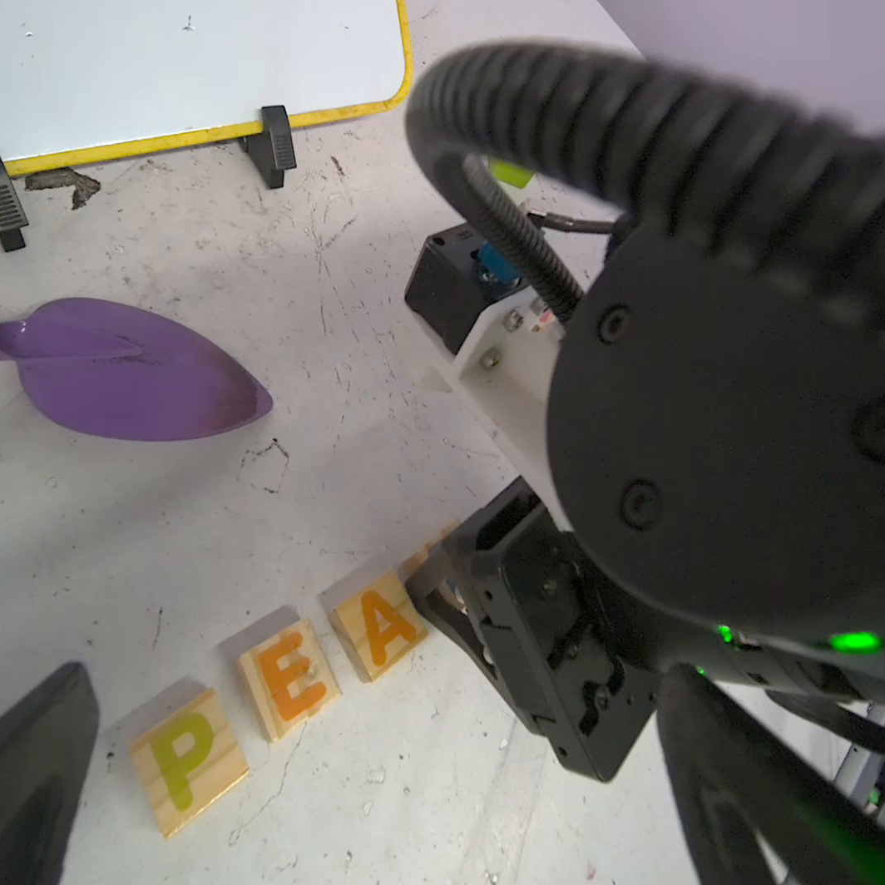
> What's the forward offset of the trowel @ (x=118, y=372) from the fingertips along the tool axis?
13.6 centimeters
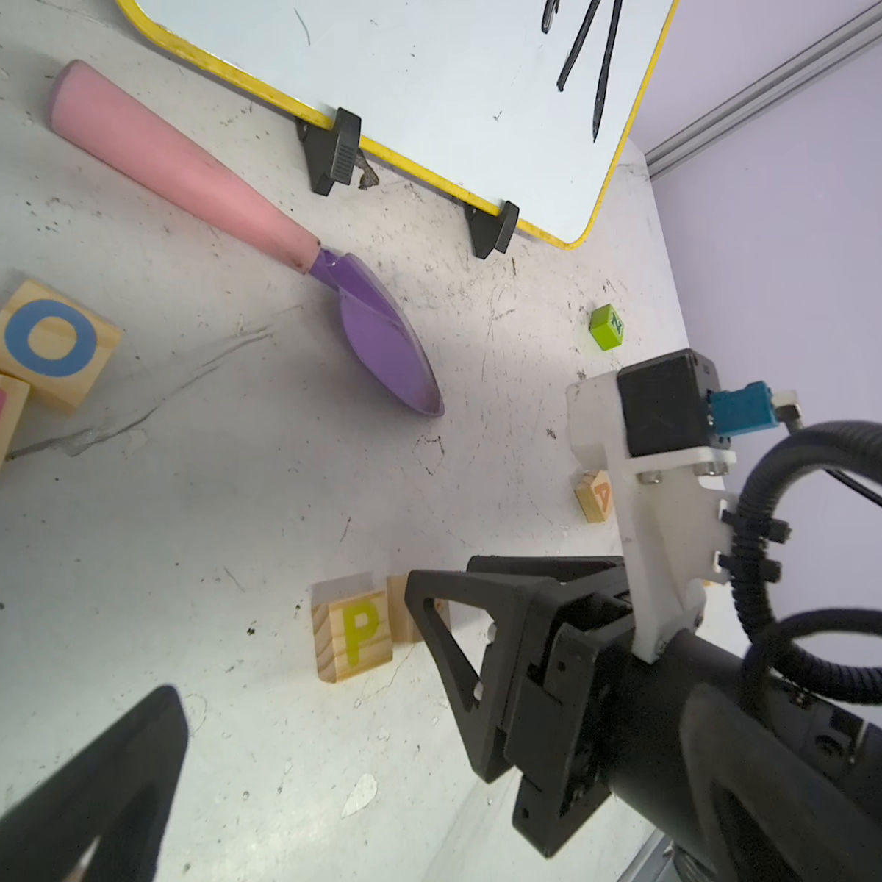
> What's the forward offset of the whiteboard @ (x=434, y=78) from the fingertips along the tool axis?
27.2 centimeters
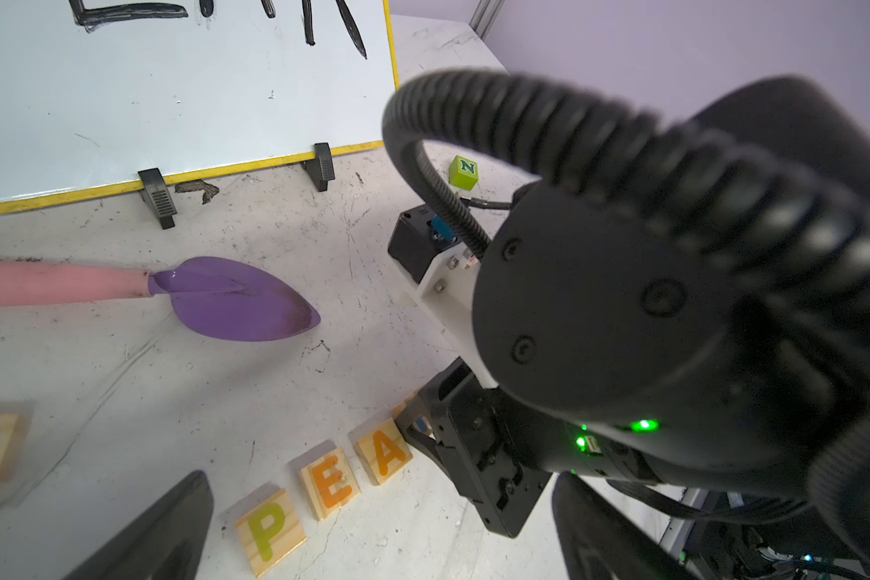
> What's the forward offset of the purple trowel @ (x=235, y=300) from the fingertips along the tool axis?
14.2 centimeters
